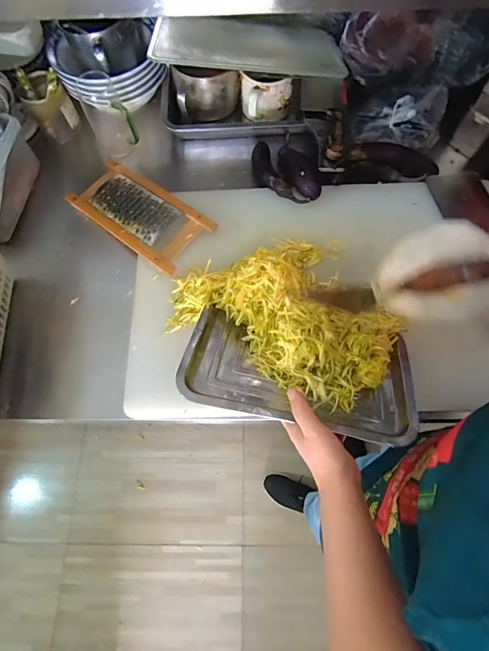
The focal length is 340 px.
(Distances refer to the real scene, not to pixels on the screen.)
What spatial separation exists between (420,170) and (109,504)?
4.508ft

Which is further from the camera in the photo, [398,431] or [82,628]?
[82,628]

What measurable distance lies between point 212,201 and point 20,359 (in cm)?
42.4

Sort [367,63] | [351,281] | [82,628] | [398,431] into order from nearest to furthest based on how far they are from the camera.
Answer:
[398,431]
[351,281]
[367,63]
[82,628]

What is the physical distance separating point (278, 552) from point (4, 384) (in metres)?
1.052

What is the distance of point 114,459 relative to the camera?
4.148 feet

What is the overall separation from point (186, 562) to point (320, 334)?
3.633ft

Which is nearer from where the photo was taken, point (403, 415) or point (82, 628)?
point (403, 415)

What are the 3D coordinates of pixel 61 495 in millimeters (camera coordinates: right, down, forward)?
(-673, 627, 1235)

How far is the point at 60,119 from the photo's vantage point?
2.210ft

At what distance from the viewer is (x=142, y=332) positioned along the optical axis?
0.534 m

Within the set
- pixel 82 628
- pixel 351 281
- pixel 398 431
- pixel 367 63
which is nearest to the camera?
pixel 398 431

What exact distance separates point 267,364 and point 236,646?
1.129 metres

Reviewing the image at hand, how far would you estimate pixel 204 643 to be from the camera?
105.4 cm

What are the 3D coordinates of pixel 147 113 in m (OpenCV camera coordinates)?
(-0.207, -0.452, 0.715)

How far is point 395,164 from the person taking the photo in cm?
61.8

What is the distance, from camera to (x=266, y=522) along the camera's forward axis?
3.780 ft

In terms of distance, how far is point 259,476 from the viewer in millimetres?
1194

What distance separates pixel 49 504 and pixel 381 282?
4.673ft

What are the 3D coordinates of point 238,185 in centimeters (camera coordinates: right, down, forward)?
(-1.3, -32.0, 76.3)

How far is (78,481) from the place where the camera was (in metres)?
1.250

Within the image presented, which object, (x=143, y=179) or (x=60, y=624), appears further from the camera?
(x=60, y=624)

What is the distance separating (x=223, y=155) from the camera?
27.93 inches
